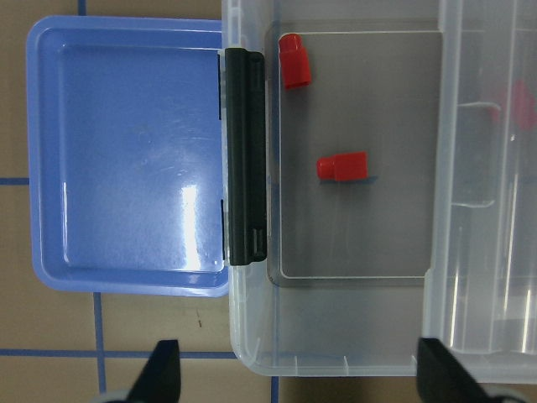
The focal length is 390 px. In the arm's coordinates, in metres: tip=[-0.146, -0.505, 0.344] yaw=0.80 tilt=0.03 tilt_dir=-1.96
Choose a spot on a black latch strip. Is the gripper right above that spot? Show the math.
Black latch strip: pixel (245, 66)
Spot straight below the gripper: (287, 217)
Offset right in the image ≈ -0.035 m
Offset up in the image ≈ 0.150 m
Image right, in the arm's axes = (cos(yaw), sin(yaw)) = (cos(0.80), sin(0.80)) = (0.697, 0.717)
Image up, in the arm's axes = (-sin(yaw), cos(yaw)) = (-0.717, 0.697)
Move = offset right × image right + offset up × image up = -0.035 × (0.697, 0.717) + 0.150 × (-0.717, 0.697) = (-0.132, 0.079) m
New position = tip + move = (-0.146, -0.505) + (-0.132, 0.079) = (-0.278, -0.426) m
Distance to move = √((-0.132)² + 0.079²) = 0.154 m
Lined up (within 0.02 m)? 0.154 ≥ 0.02, so no
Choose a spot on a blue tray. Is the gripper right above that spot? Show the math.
Blue tray: pixel (126, 142)
Spot straight below the gripper: (287, 217)
Offset right in the image ≈ -0.203 m
Offset up in the image ≈ 0.098 m
Image right, in the arm's axes = (cos(yaw), sin(yaw)) = (cos(0.80), sin(0.80)) = (0.697, 0.717)
Image up, in the arm's axes = (-sin(yaw), cos(yaw)) = (-0.717, 0.697)
Move = offset right × image right + offset up × image up = -0.203 × (0.697, 0.717) + 0.098 × (-0.717, 0.697) = (-0.212, -0.077) m
New position = tip + move = (-0.146, -0.505) + (-0.212, -0.077) = (-0.358, -0.582) m
Distance to move = √((-0.212)² + (-0.077)²) = 0.226 m
Lined up (within 0.02 m)? 0.226 ≥ 0.02, so no
